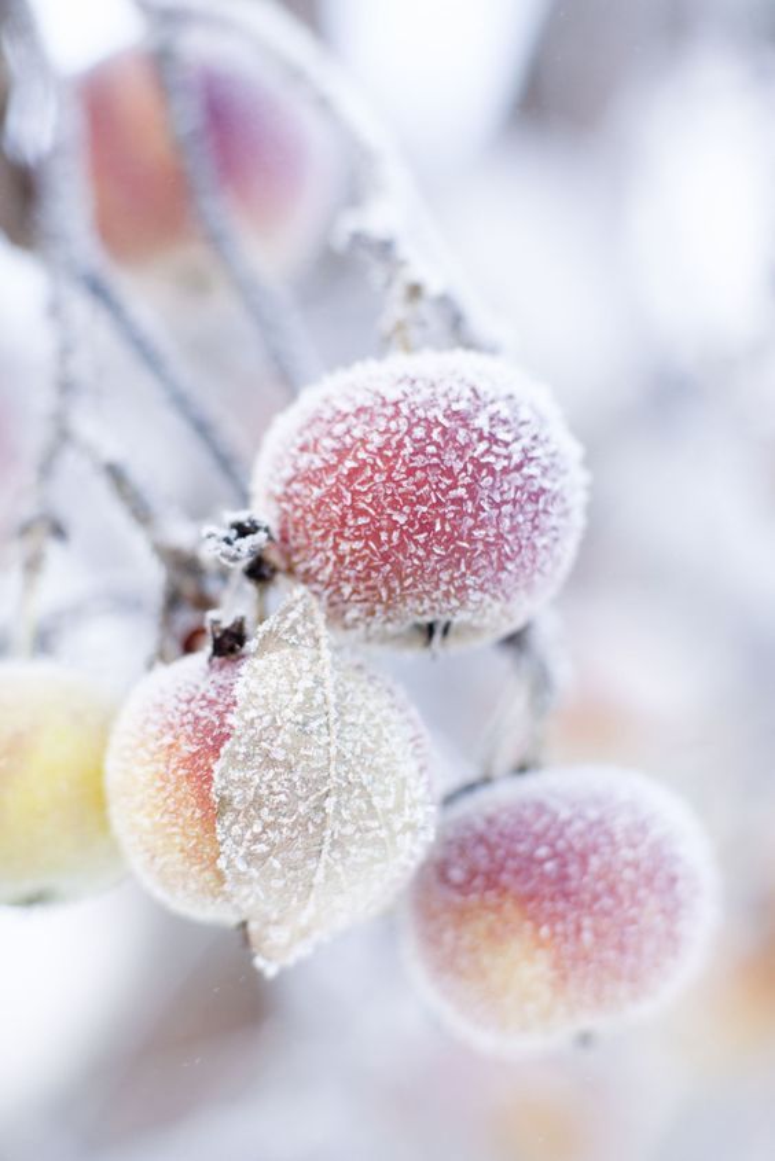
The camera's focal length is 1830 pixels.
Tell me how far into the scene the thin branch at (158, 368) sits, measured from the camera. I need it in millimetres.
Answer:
Roughly 156 mm.
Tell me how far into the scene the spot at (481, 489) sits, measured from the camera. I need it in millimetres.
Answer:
Roughly 118 mm.
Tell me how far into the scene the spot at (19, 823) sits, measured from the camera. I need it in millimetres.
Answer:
Roughly 130 mm.
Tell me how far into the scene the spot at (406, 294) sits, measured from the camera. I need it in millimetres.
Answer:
Roughly 130 mm.
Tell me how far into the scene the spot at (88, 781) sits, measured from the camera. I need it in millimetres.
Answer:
Roughly 131 mm.
